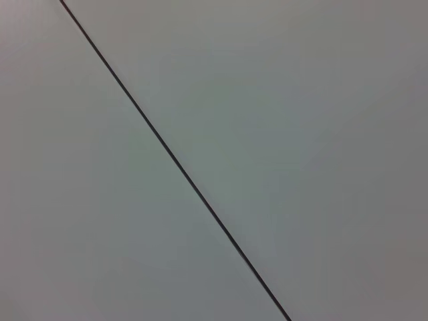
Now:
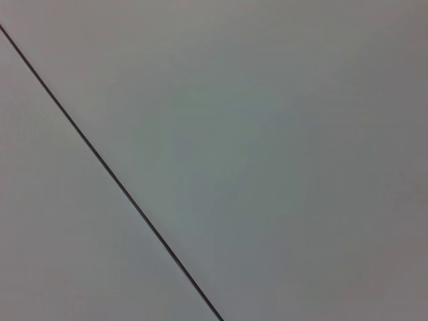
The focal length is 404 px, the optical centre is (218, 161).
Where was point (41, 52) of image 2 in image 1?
[111, 42]
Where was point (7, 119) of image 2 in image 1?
[79, 107]
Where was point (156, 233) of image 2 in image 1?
[219, 222]
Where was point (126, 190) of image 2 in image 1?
[190, 179]
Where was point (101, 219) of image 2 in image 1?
[166, 206]
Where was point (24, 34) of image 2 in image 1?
[96, 25]
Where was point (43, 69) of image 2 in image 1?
[114, 59]
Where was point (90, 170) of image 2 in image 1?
[156, 159]
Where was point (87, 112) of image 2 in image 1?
[155, 101]
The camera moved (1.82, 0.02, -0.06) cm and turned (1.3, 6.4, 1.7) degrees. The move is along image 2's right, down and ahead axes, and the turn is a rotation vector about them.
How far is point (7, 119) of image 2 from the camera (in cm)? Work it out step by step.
Same point in image 1: (79, 107)
Lens distortion: small
Without the rotation = (79, 107) rotated by (-1.3, -6.4, -1.7) degrees = (25, 119)
Disparity in x = 25 - 7 = 18 px
Pixels from centre = 25 - 218 = -193 px
Depth = (focal length * move right - pixels from centre * move ahead) / disparity = (404 * 1.82 - (-193) * (-0.06)) / 18 = (735.28 - 11.58) / 18 = 723.7 / 18 = 40.2 cm
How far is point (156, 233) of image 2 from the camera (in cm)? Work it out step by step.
Same point in image 1: (219, 222)
Lens distortion: small
Without the rotation = (219, 222) rotated by (-1.3, -6.4, -1.7) degrees = (176, 232)
Disparity in x = 176 - 156 = 20 px
Pixels from centre = 176 - 218 = -42 px
Depth = (focal length * move right - pixels from centre * move ahead) / disparity = (404 * 1.82 - (-42) * (-0.06)) / 20 = (735.28 - 2.52) / 20 = 732.76 / 20 = 36.6 cm
